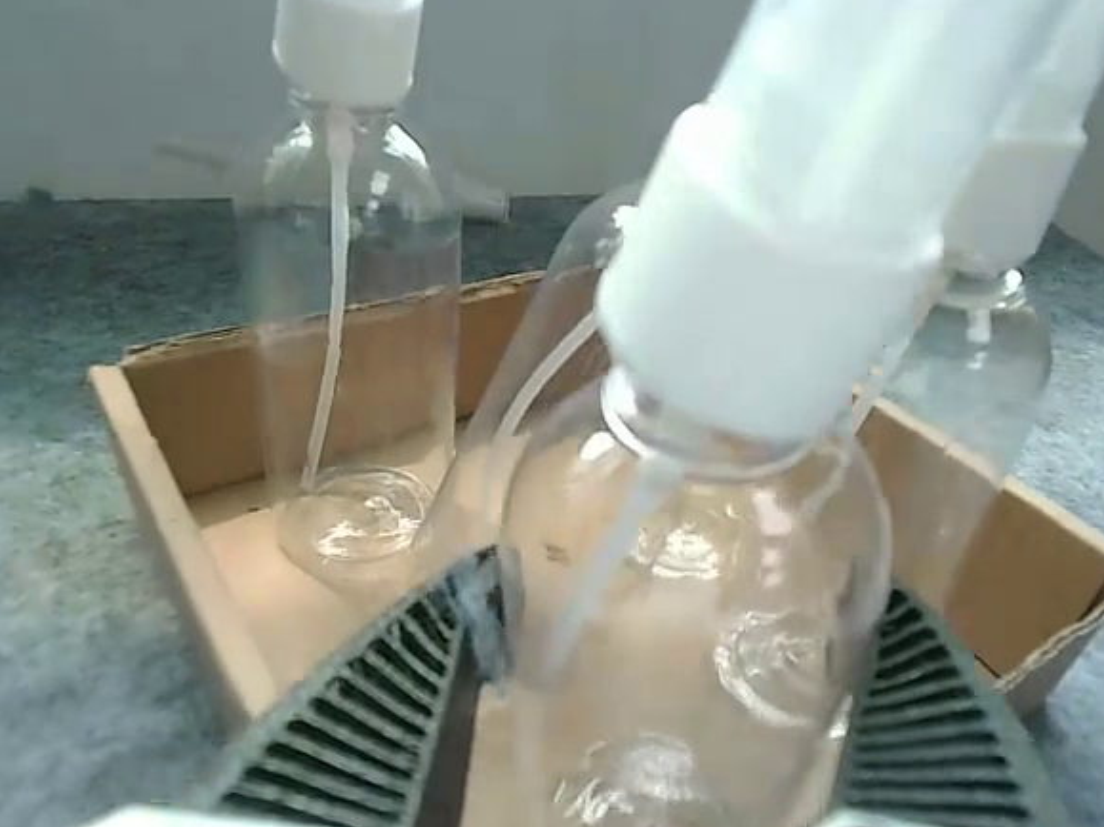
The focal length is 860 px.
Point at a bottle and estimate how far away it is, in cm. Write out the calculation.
Position in the image: (346, 214)
Opposite edges: (245, 275), (457, 251)
Size in the image = √((457 − 245)² + (275 − 251)²) = 213 px
Real size ≈ 4.0 cm
Distance = focal length × real size / size in the image = 860 × 4.0 / 213 = 16.2 cm
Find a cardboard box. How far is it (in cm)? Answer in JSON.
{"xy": [1042, 578], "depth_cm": 17.8}
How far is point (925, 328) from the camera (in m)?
0.13
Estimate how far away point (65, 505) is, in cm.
20.1
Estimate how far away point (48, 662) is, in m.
0.16
